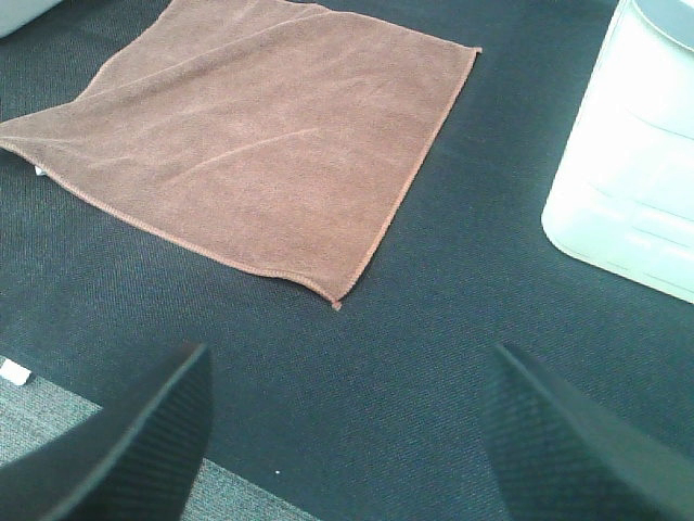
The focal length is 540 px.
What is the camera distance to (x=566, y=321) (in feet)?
1.26

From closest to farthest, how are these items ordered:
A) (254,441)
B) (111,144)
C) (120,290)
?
(254,441) → (120,290) → (111,144)

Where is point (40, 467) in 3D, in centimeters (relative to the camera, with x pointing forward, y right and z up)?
(7.6, -4.3, -3.1)

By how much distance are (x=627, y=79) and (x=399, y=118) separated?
222mm

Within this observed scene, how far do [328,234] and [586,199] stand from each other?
0.599 ft

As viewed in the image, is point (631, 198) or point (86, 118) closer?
point (631, 198)

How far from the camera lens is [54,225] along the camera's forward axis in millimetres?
412

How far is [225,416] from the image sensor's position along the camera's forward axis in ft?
1.11

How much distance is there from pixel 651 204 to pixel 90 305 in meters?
0.37

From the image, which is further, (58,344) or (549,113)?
(549,113)

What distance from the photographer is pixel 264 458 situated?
325mm

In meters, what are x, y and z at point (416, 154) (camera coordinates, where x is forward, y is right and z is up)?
(0.466, 0.060, 0.075)

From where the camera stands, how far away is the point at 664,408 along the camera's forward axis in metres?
0.35

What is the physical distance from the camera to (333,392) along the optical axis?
0.35 metres

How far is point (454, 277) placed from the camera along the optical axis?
399 mm

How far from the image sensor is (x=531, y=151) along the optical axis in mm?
473

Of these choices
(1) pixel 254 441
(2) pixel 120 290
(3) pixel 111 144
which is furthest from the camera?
(3) pixel 111 144

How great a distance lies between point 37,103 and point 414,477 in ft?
1.43

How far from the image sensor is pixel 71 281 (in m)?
0.39

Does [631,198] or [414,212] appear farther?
[414,212]

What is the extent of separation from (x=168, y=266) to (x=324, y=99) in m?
0.21

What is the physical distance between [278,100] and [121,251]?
0.640 ft

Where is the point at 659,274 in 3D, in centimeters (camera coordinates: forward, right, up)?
(38.2, 21.8, -2.3)
